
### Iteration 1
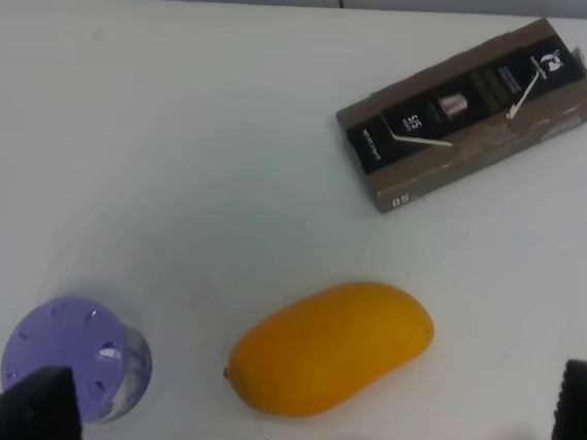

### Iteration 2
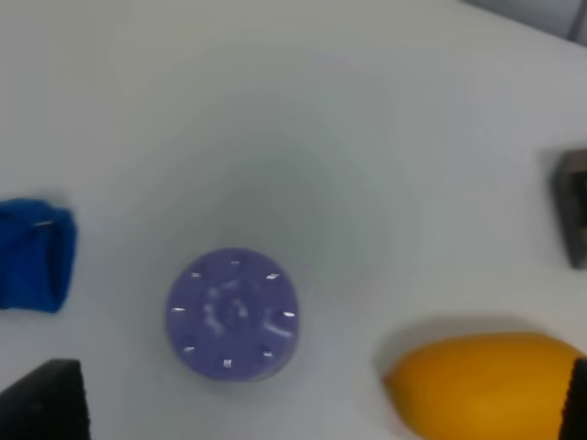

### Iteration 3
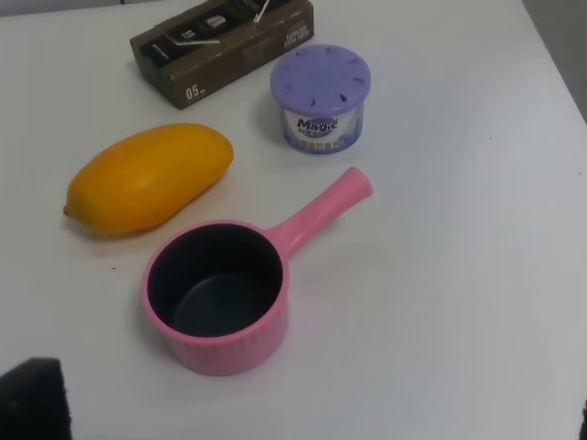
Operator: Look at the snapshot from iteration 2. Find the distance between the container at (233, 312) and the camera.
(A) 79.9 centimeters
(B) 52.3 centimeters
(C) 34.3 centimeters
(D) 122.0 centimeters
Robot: C
